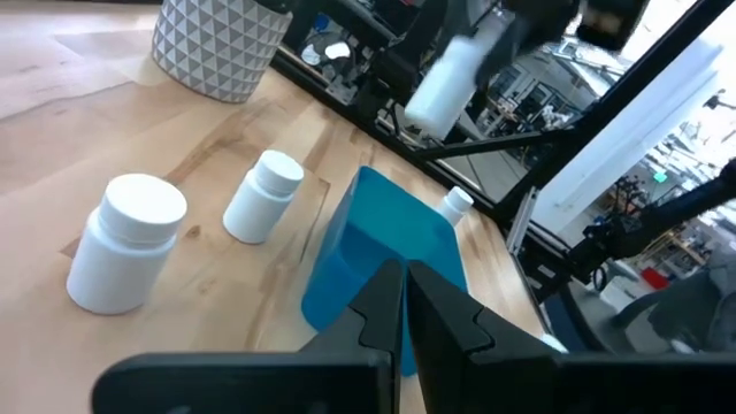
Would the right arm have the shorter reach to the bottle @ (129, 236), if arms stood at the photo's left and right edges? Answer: no
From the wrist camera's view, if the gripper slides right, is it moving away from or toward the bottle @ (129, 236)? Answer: away from
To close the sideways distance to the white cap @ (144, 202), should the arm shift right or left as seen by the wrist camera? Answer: left
